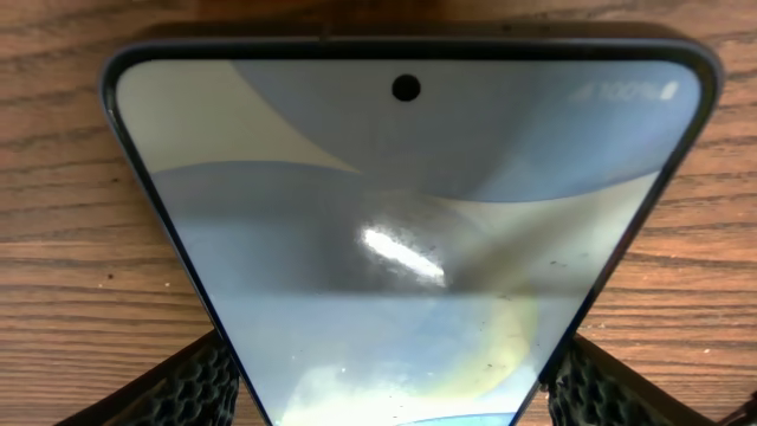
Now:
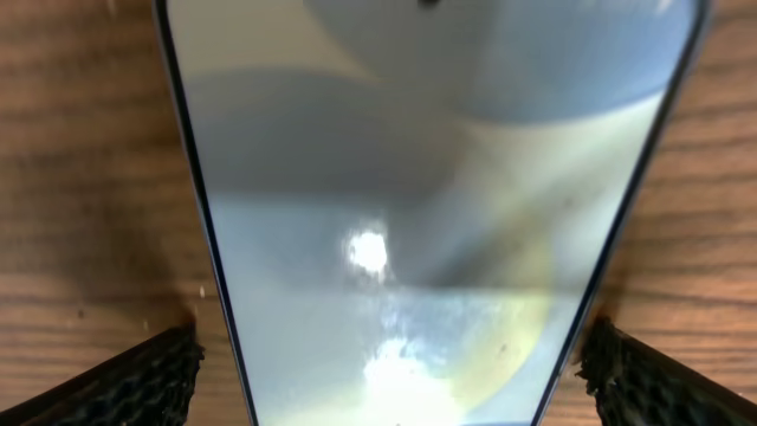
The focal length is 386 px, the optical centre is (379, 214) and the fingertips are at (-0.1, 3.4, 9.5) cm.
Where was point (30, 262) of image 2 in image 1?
[66, 229]
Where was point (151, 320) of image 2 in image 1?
[173, 281]
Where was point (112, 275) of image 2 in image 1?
[137, 240]
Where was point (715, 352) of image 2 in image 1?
[682, 309]
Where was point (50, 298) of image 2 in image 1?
[83, 261]
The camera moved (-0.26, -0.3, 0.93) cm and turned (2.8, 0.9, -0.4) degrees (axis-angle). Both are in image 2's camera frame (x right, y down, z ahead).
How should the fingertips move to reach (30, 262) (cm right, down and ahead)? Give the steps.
Same point in image 1: (66, 229)
Lens distortion: small
With the camera's turn undone = (66, 229) rotated by (-2.8, -0.9, 0.4) degrees = (55, 246)
Parallax in x = 55 − 30 = 25 px
Pixels from centre = 55 − 379 = -324 px
Depth = (focal length × move right − pixels from centre × move ahead) / parallax = (386 × (-0.26) − (-324) × 0.93) / 25 = (-100.36 − (-301.32)) / 25 = 200.96 / 25 = 8.0 cm
Right of the camera = (x − centre x) × depth / focal length = (30 − 379) × 8.0 / 386 = -7.2 cm
Down from the camera = (y − centre y) × depth / focal length = (262 − 214) × 8.0 / 386 = 1.0 cm
Offset = (right, down, depth) − fingertips = (-7.2, 1.0, 8.0) − (-0.1, 3.4, 9.5) = (-7.1, -2.4, -1.5) cm
Between the fingers? no
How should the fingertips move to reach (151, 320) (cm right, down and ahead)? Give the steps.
Same point in image 1: (173, 281)
Lens distortion: small
With the camera's turn undone = (173, 281) rotated by (-2.8, -0.9, 0.4) degrees = (163, 300)
Parallax in y = 300 − 320 = -20 px
Pixels from centre = 300 − 214 = 86 px
Depth = (focal length × move down − pixels from centre × move ahead) / parallax = (386 × (-0.3) − 86 × 0.93) / (-20) = (-115.8 − 79.98) / (-20) = -195.78 / (-20) = 9.8 cm
Right of the camera = (x − centre x) × depth / focal length = (151 − 379) × 9.8 / 386 = -5.8 cm
Down from the camera = (y − centre y) × depth / focal length = (320 − 214) × 9.8 / 386 = 2.7 cm
Offset = (right, down, depth) − fingertips = (-5.8, 2.7, 9.8) − (-0.1, 3.4, 9.5) = (-5.7, -0.7, 0.3) cm
Between the fingers? no
